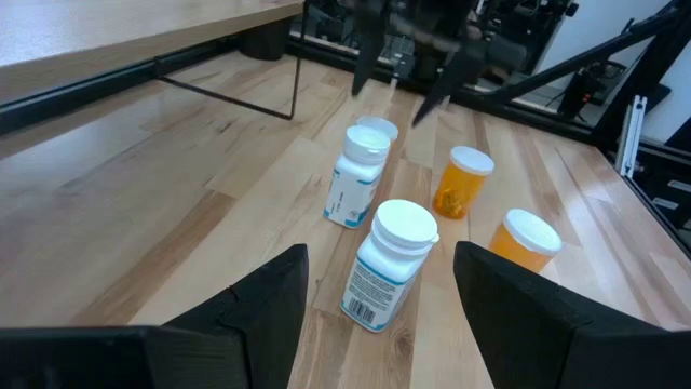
Operator: For the white cap at (531, 231) to have a smaller x coordinate than the white bottle at (394, 249), which way must the x-axis increase across the image: left or right?
Robot: left
Operator: Looking at a see-through print of this image from behind, is the white cap at (531, 231) to the right or left of the white bottle at (394, 249)?
Robot: left
